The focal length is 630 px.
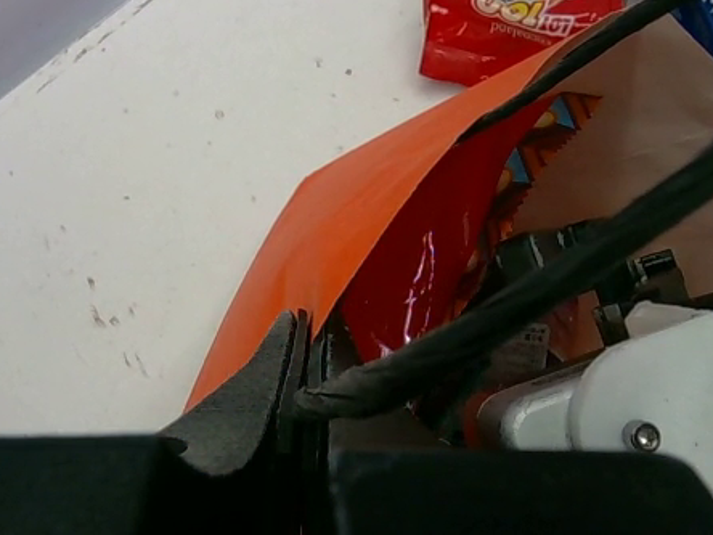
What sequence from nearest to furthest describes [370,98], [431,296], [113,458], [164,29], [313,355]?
1. [113,458]
2. [313,355]
3. [431,296]
4. [370,98]
5. [164,29]

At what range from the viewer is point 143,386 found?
42.8cm

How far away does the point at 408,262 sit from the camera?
7.24 inches

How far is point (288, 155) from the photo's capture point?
0.476 meters

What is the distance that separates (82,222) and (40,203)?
4.4 cm

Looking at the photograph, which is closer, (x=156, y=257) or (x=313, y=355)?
(x=313, y=355)

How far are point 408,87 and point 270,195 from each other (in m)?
0.136

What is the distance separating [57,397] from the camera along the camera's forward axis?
43.2cm

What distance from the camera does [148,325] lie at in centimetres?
44.3

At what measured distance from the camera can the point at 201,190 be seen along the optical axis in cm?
47.5

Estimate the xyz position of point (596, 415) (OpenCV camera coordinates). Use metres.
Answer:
(0.041, 0.026, 0.109)

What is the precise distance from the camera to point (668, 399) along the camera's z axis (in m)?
0.108

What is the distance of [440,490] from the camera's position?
34 mm

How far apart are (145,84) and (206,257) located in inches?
6.87

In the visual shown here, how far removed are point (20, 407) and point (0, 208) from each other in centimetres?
16.6

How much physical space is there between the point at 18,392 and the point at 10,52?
31.4 cm

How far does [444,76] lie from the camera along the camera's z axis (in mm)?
465

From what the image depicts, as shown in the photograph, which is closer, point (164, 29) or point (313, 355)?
point (313, 355)

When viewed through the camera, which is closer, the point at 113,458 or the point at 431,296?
the point at 113,458

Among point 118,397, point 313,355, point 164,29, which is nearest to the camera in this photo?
point 313,355

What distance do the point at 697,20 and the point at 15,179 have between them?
1.737 feet

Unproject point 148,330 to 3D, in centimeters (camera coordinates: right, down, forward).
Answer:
(-14.7, 4.4, 44.1)

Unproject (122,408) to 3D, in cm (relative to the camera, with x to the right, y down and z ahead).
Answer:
(-15.9, 9.6, 42.4)
